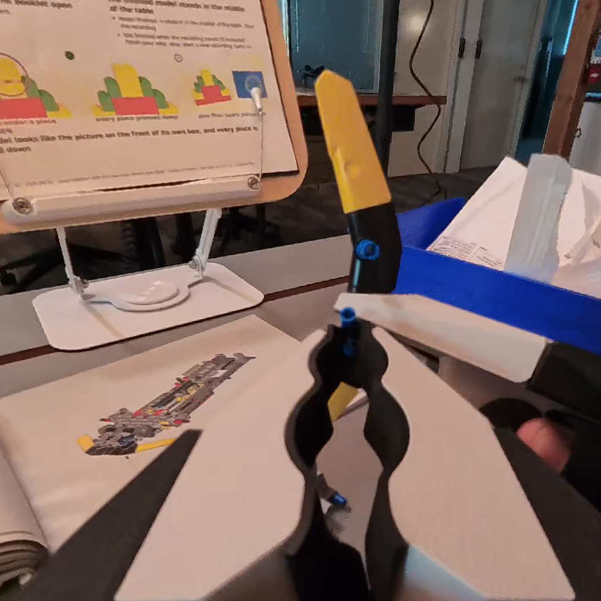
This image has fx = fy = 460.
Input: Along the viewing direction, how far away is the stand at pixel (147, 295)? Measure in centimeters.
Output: 56.1 cm
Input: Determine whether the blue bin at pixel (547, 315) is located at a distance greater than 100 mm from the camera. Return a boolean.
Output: true
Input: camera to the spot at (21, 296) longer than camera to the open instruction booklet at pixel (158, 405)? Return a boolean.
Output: true
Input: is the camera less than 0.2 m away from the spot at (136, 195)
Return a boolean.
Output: false
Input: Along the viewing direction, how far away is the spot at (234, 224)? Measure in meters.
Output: 2.798 m
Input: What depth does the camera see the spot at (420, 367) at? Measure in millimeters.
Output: 111 mm
